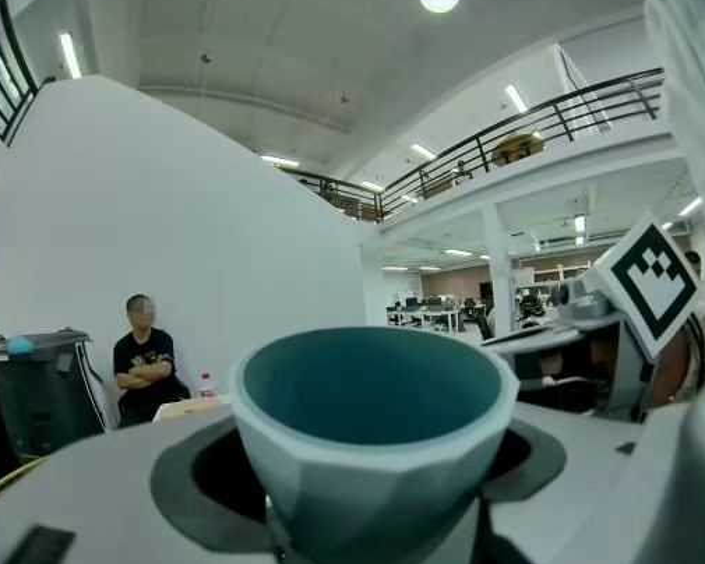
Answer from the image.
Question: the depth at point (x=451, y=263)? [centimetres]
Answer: about 755.9 cm

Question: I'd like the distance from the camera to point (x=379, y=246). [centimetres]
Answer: about 481.8 cm

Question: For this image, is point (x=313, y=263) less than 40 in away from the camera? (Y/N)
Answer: N

